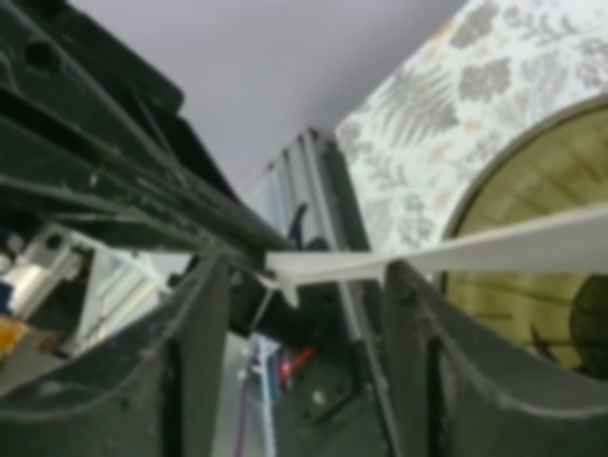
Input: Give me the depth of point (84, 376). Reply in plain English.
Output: Along the camera's viewing axis, point (84, 376) is 8.2 centimeters out.
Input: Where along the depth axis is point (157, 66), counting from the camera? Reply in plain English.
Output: In camera coordinates, point (157, 66) has a depth of 73.1 centimeters.
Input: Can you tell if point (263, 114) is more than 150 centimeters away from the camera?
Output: no
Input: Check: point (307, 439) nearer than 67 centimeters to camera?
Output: yes
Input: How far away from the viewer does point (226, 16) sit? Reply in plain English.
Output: In this image, the depth of point (226, 16) is roughly 70.3 centimeters.
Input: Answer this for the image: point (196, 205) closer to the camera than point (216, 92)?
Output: yes
